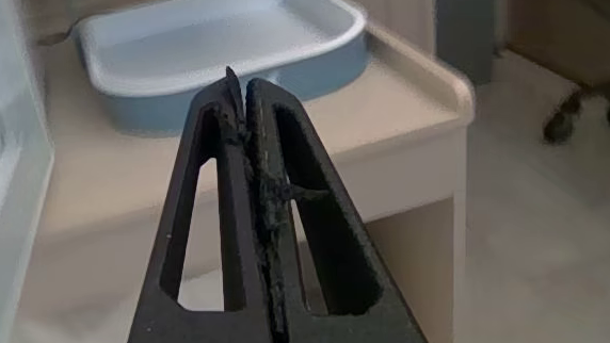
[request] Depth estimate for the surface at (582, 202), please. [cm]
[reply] 203
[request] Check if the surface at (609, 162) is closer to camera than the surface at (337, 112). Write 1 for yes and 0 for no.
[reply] 0
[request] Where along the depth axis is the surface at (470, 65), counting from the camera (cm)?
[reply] 261
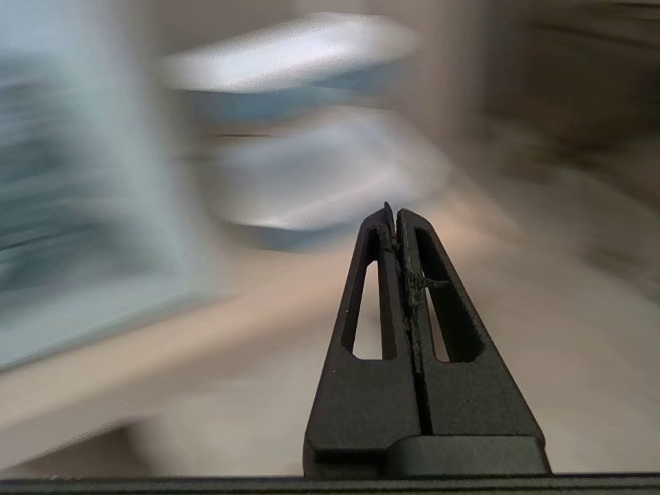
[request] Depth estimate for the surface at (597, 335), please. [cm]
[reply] 154
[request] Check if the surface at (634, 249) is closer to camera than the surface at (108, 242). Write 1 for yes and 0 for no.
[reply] 0
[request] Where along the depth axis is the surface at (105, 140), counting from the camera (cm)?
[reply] 53
